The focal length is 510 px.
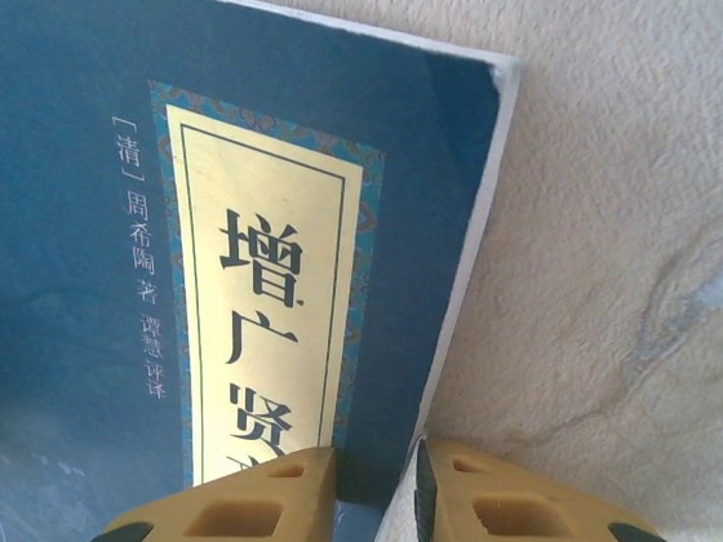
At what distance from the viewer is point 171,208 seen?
0.088 meters

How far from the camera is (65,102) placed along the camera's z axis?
8.8 cm

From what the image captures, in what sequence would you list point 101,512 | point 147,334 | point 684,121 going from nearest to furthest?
point 684,121
point 147,334
point 101,512

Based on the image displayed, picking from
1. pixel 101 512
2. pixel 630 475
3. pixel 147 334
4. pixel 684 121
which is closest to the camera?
pixel 684 121

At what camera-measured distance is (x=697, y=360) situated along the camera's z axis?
0.217ft

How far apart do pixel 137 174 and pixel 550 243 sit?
6.8 centimetres

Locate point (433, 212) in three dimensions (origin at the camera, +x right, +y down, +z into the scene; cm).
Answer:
(1.0, -0.8, 7.1)

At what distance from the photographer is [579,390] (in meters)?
0.075

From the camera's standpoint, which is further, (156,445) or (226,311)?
(156,445)

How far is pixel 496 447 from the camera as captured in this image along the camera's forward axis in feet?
0.280

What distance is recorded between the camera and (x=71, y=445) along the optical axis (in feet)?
0.449

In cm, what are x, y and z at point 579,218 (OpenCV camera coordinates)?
(2.8, -0.7, 6.5)

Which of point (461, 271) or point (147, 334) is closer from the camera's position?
point (461, 271)

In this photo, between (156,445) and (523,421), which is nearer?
(523,421)

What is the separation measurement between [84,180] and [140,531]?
63 millimetres

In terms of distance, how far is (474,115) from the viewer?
2.55 inches

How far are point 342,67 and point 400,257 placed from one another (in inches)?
1.08

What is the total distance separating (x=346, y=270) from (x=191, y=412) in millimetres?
54

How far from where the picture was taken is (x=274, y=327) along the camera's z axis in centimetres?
8.9

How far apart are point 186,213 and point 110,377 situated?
2.11 inches

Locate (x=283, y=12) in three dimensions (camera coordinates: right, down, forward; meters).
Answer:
(-0.010, -0.035, 0.069)

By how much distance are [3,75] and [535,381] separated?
4.09 inches

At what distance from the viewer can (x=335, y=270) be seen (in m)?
0.080
